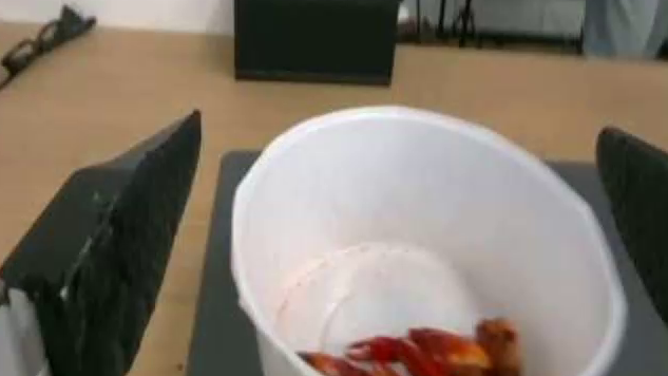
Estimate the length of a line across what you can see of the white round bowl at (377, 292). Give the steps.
True span: about 21.0 cm
Endpoints: (239, 292), (622, 292)
Span in pixels = 622 - 239 = 383 px
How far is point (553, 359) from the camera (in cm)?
31.7
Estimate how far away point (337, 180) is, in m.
0.396
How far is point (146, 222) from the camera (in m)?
0.101
